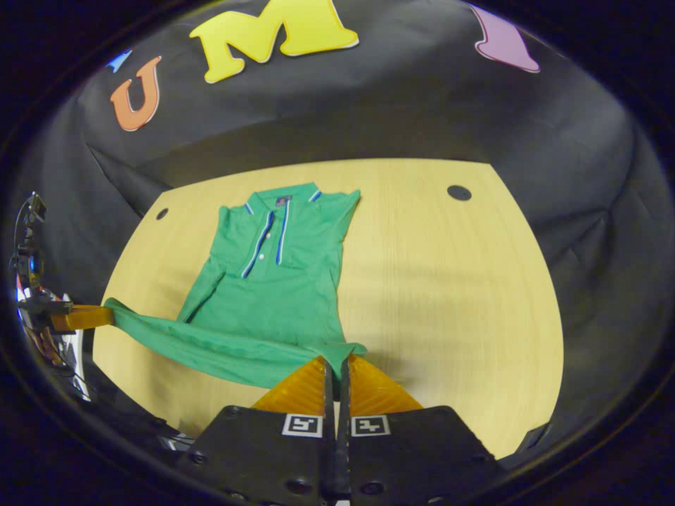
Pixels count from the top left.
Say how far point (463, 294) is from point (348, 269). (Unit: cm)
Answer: 15.3 centimetres
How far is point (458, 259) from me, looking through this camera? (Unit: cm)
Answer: 27.1 centimetres
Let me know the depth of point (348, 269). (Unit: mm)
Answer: 291 millimetres
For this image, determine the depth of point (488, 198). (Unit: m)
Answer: 0.326 metres
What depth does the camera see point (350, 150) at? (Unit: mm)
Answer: 410 millimetres
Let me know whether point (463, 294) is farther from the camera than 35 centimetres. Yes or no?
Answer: No
